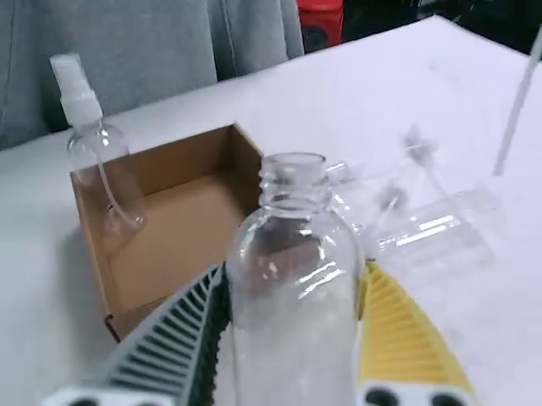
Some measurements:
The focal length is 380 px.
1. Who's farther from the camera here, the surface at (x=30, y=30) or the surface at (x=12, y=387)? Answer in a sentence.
The farther one is the surface at (x=30, y=30).
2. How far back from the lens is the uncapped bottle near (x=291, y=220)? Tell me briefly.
10.9 cm or so.
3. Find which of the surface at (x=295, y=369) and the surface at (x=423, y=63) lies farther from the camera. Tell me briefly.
Looks like the surface at (x=423, y=63).
